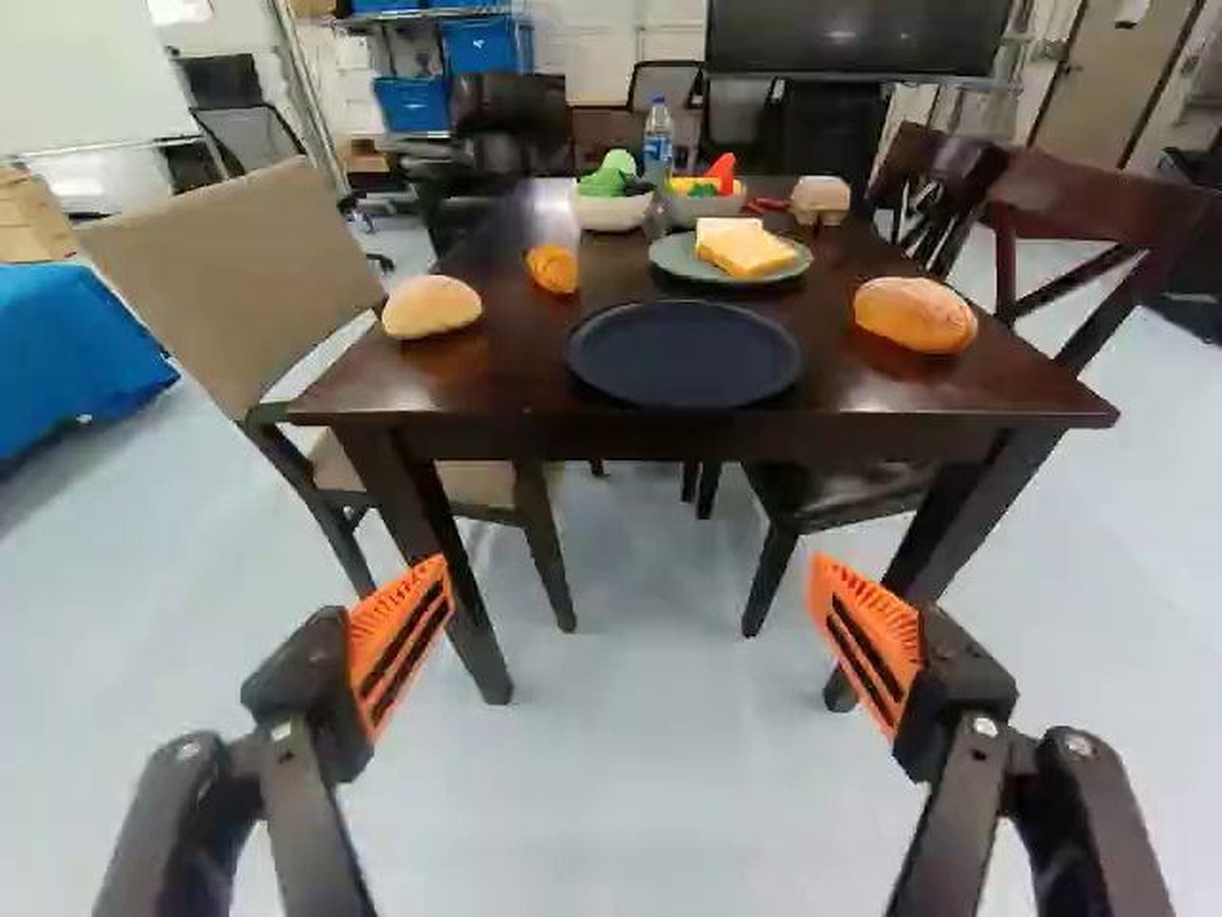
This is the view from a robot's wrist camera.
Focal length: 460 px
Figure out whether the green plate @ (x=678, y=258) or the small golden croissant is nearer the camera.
The small golden croissant.

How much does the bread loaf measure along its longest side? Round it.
About 13 cm.

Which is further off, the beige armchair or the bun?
The beige armchair.

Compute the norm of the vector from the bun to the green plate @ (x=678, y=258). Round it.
About 41 cm.

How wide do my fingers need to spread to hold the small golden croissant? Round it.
About 8 cm.

